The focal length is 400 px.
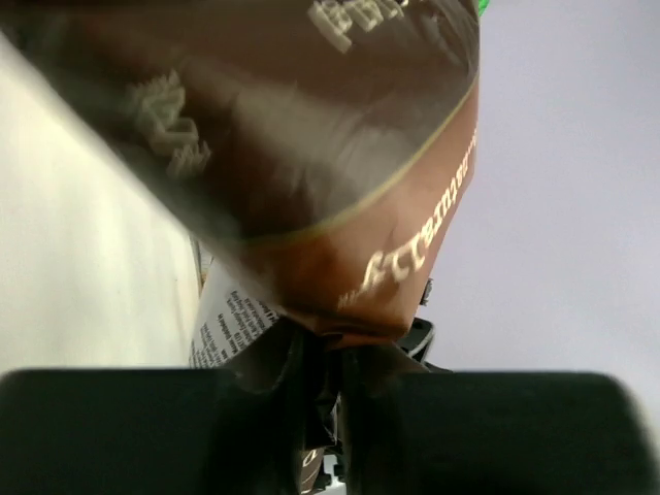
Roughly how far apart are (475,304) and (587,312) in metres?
0.20

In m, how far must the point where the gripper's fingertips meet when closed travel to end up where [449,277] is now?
0.67

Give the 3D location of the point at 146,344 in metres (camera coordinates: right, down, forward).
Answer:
(-0.202, 0.103, 0.437)

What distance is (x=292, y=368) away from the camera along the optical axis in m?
0.08

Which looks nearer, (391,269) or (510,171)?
(391,269)

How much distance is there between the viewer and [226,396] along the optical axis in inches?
1.55

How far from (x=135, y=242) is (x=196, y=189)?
0.42 metres

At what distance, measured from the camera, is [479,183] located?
785 millimetres

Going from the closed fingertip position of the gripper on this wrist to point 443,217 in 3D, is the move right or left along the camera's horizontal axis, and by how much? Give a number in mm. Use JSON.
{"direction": "right", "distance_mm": 30}

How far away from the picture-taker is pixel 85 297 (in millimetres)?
362

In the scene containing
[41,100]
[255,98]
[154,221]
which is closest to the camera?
[255,98]

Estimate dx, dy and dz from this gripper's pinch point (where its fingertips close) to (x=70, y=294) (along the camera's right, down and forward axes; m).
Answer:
(-0.224, 0.018, 0.196)

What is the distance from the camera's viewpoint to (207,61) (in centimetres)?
7.3

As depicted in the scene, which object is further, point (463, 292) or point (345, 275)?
point (463, 292)

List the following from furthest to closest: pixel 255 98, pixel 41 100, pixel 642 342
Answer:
pixel 642 342
pixel 41 100
pixel 255 98

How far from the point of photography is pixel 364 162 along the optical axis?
0.08 m

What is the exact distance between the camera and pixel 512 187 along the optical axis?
2.546 ft

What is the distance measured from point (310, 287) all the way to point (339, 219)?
16 millimetres

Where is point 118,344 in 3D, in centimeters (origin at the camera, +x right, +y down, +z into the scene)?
(-21.0, 9.2, 39.3)

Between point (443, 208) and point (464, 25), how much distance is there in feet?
0.15

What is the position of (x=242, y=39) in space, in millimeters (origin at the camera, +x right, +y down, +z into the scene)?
(-17, -41, 77)

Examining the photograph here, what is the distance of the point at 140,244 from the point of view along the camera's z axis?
0.46 m

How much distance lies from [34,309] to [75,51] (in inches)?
12.27

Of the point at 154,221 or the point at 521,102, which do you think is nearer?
the point at 154,221

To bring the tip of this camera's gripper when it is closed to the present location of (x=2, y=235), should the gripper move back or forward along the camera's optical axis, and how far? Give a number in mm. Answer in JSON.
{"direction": "forward", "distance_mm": 144}

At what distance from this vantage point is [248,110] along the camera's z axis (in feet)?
0.24

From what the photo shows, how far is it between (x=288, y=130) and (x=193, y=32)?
0.082ft
